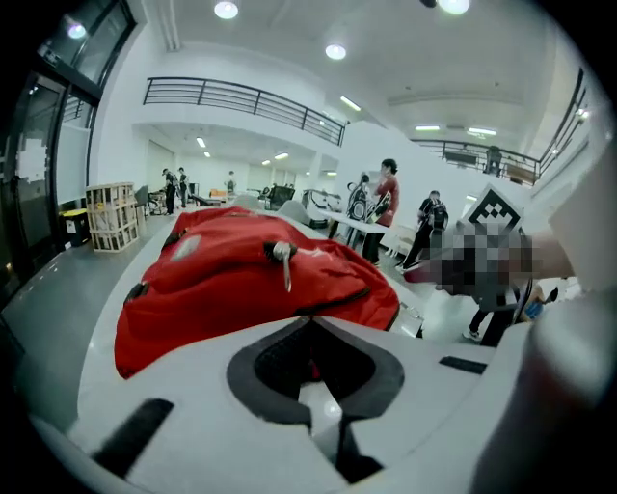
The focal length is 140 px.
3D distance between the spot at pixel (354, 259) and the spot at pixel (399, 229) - 309.1 cm
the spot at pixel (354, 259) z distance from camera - 41.7 cm
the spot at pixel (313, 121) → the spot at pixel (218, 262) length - 520.3 cm
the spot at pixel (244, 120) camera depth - 277.1 cm
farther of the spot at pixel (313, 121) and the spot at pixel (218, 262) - the spot at pixel (313, 121)
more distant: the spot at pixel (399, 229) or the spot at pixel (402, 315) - the spot at pixel (399, 229)
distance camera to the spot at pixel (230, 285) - 9.5 cm
